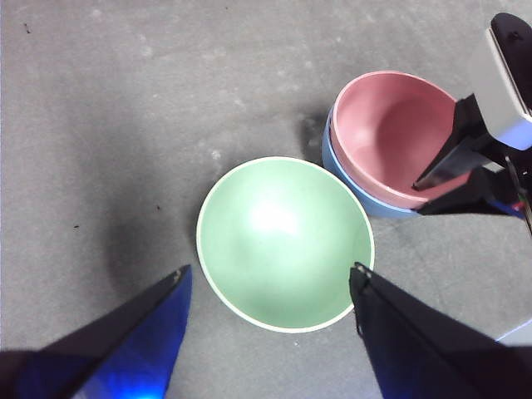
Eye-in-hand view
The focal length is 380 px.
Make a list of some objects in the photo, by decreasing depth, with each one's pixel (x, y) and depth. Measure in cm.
1. green bowl: [278, 239], 37.5 cm
2. blue bowl: [372, 206], 35.6 cm

